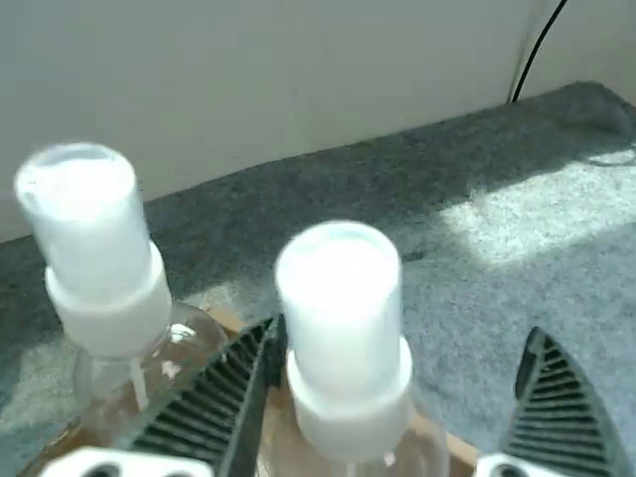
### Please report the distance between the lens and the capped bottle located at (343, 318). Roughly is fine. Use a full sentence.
Looking through the camera, the capped bottle located at (343, 318) is about 6 centimeters away.

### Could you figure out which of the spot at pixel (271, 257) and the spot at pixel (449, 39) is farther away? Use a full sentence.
Ranking the spot at pixel (271, 257) and the spot at pixel (449, 39) by depth, the farther comes out as the spot at pixel (449, 39).

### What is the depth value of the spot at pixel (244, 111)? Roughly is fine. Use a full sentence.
Along the camera's viewing axis, the spot at pixel (244, 111) is 30 centimeters out.

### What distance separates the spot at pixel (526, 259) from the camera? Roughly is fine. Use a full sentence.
The range from the camera to the spot at pixel (526, 259) is 25 centimeters.

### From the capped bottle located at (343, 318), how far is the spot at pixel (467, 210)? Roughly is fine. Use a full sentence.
From the capped bottle located at (343, 318) to the spot at pixel (467, 210) it is 24 centimeters.

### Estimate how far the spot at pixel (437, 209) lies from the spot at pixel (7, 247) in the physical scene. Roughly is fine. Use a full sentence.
The 3D distance between the spot at pixel (7, 247) and the spot at pixel (437, 209) comes to 28 centimeters.

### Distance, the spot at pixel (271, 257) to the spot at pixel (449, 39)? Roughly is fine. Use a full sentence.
The distance of the spot at pixel (271, 257) from the spot at pixel (449, 39) is about 20 centimeters.

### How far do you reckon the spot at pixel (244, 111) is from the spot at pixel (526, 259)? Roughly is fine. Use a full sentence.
The distance of the spot at pixel (244, 111) from the spot at pixel (526, 259) is about 20 centimeters.

